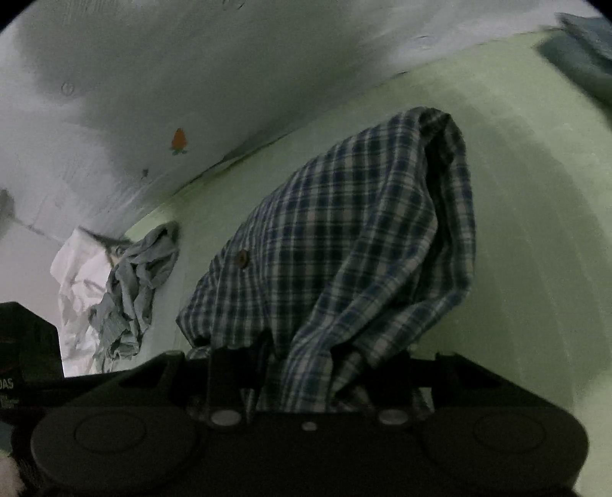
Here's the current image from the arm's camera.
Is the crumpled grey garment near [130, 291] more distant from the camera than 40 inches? no
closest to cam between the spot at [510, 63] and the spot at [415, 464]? spot at [415, 464]
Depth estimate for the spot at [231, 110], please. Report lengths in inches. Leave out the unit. 16
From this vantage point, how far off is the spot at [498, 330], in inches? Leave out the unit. 6
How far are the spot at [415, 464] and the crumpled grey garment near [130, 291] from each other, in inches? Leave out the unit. 24
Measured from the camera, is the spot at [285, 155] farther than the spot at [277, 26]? yes
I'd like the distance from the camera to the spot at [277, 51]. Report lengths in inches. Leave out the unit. 13
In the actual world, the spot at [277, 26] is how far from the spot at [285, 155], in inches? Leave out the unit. 8
